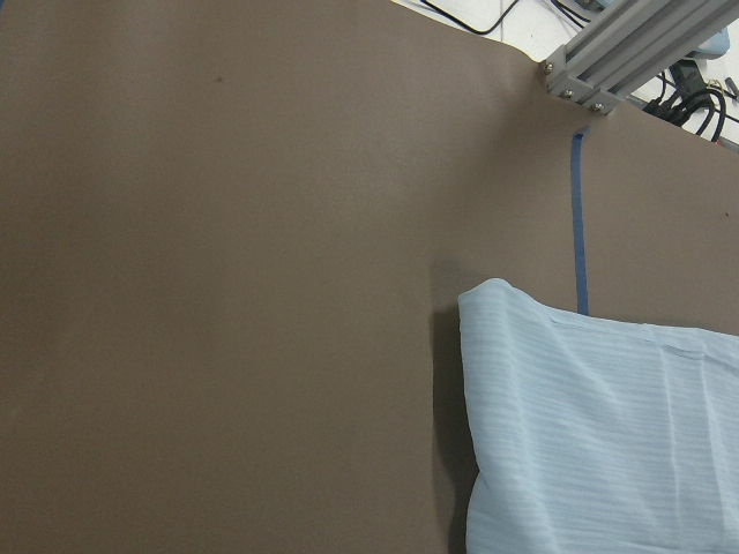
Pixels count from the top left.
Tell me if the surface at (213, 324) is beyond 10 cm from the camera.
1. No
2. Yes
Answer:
2. Yes
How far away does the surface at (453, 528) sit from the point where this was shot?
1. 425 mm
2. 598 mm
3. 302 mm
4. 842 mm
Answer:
3. 302 mm
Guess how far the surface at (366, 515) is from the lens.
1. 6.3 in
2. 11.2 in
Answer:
2. 11.2 in
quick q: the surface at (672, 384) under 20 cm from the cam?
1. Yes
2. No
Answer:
2. No
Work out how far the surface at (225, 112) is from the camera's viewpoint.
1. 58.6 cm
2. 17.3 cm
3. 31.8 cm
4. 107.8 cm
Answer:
3. 31.8 cm
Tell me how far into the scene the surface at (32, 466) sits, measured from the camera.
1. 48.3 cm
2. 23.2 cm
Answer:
2. 23.2 cm
